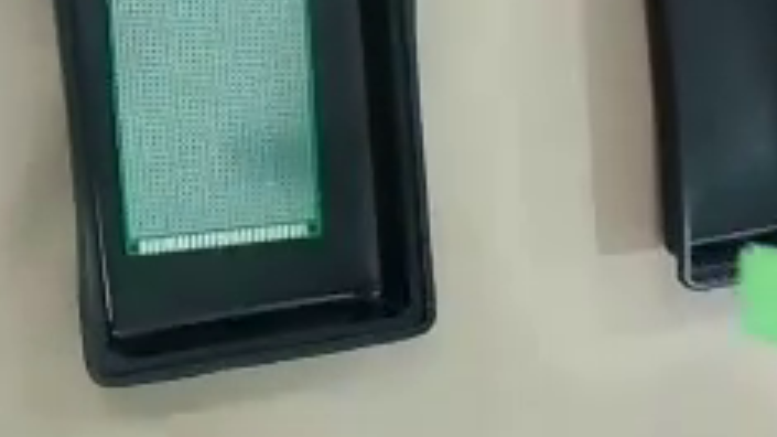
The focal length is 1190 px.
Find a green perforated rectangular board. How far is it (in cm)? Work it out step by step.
Location: (206, 11)
Edges: (114, 99), (312, 87)
Size in the image = sqrt((312 - 114)^2 + (99 - 87)^2) = 198 px
Actual size: about 7.8 cm
Distance = focal length * actual size / size in the image = 1190 * 7.8 / 198 = 46.9 cm
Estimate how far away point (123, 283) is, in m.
0.459
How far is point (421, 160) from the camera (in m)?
0.453
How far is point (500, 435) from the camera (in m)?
0.527
